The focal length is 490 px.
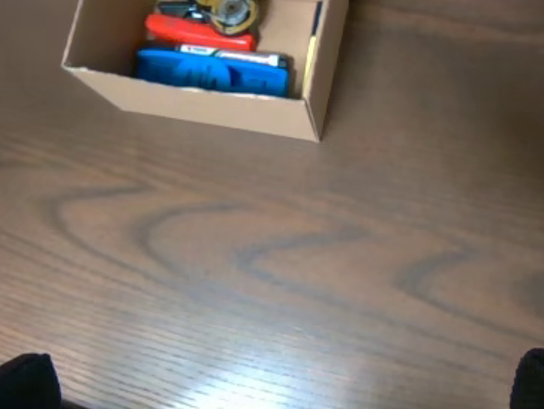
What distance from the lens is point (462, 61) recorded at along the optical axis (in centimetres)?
41.1

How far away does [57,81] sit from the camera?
47.8 cm

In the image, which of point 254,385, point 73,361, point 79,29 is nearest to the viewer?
point 79,29

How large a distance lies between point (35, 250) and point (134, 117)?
155 mm

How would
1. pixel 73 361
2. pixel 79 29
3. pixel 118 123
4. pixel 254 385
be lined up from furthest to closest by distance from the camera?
pixel 118 123 > pixel 73 361 > pixel 254 385 > pixel 79 29

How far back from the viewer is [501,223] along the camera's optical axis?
384 millimetres

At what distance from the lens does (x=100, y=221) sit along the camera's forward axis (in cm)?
44.5

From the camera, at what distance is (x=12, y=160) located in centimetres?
47.2

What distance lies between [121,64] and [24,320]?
0.247m

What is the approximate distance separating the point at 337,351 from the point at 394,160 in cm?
16.5

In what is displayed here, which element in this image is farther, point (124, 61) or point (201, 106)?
point (124, 61)

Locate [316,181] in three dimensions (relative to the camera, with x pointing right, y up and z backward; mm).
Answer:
(39, 20, -416)

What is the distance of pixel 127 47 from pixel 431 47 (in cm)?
26.9

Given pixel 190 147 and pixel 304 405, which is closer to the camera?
pixel 304 405

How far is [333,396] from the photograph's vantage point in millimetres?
385

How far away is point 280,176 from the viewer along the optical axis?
422 mm

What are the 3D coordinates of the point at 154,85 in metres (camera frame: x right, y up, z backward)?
(-0.087, 0.088, -0.362)

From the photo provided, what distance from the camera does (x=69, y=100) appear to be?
18.57 inches

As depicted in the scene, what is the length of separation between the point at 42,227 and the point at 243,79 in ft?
0.761

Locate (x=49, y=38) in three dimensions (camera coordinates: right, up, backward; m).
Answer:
(-0.222, 0.167, -0.487)

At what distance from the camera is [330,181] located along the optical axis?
41.4 centimetres

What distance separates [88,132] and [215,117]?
0.442ft
